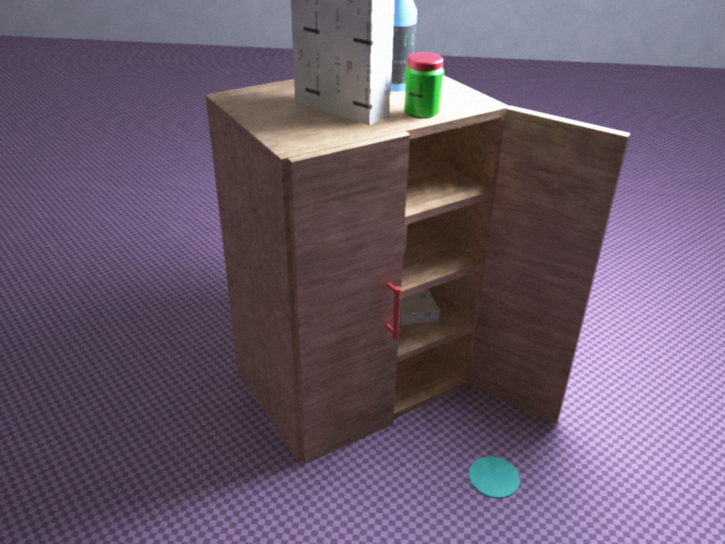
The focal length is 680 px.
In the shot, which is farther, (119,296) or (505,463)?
(119,296)

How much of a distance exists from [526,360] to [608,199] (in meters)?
0.419

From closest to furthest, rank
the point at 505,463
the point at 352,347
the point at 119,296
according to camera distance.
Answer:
the point at 352,347 → the point at 505,463 → the point at 119,296

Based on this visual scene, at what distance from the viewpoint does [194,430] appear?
1.464 meters

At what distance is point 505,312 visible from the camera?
4.681 ft

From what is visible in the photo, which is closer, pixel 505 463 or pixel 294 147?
pixel 294 147

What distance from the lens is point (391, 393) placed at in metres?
1.425

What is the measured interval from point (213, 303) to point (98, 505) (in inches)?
25.79

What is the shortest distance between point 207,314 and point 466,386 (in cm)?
69.9

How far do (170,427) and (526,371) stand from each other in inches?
30.43

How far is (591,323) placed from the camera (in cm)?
179.3

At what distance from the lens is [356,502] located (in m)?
1.317

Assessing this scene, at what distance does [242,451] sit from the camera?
1.419 m

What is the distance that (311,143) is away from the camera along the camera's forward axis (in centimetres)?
107.1

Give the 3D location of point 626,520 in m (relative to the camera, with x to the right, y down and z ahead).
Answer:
(0.499, 0.470, 1.292)

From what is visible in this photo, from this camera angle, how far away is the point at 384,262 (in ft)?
4.014

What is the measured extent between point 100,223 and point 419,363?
118.0 cm

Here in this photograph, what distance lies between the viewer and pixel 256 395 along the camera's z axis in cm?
153.7

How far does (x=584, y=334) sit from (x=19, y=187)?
1.928 m

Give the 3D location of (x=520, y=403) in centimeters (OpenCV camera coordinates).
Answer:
(35.2, 29.3, 152.1)

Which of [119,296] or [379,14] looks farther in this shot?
[119,296]

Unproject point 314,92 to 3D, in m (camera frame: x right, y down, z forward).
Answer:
(-0.082, -0.309, 1.174)

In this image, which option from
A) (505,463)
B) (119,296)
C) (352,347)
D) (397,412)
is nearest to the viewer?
(352,347)
